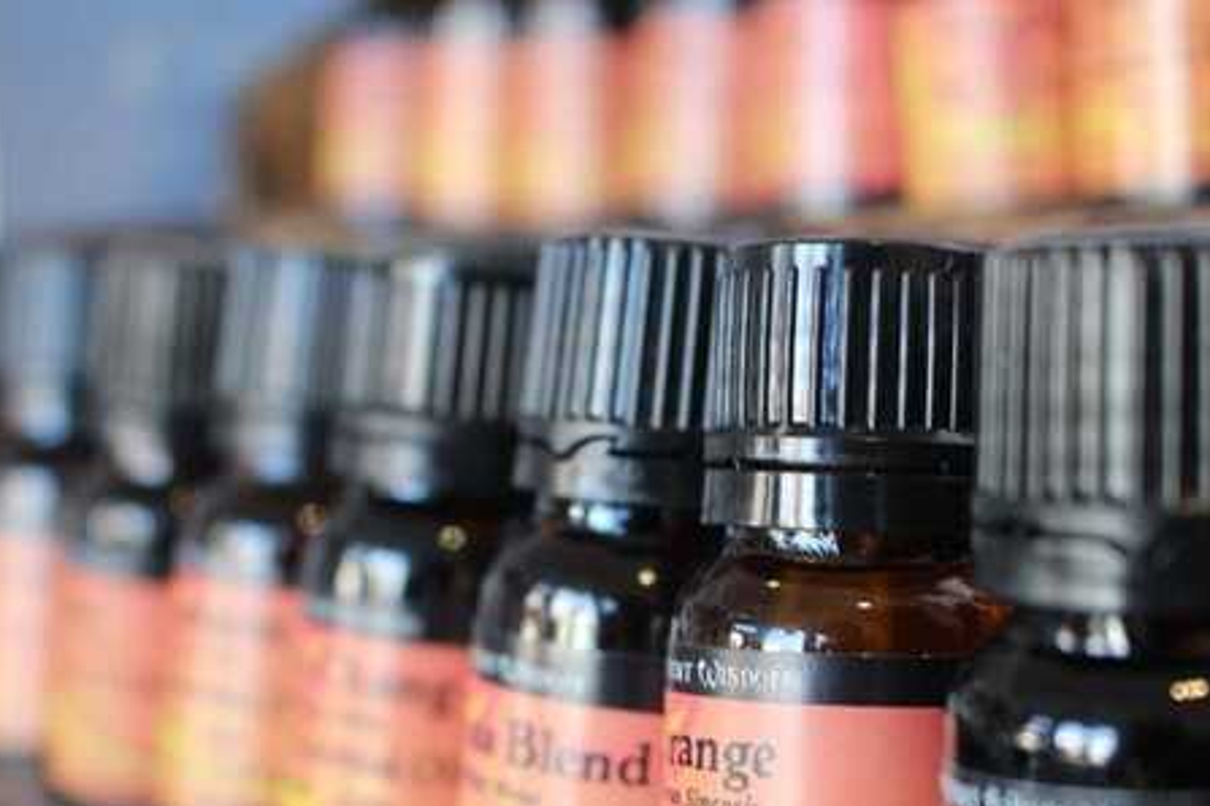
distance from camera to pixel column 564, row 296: 0.297 m
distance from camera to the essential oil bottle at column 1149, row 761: 0.233 m
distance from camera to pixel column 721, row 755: 0.269 m
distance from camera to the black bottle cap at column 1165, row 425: 0.235 m
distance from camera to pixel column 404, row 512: 0.330 m
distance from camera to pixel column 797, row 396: 0.266 m
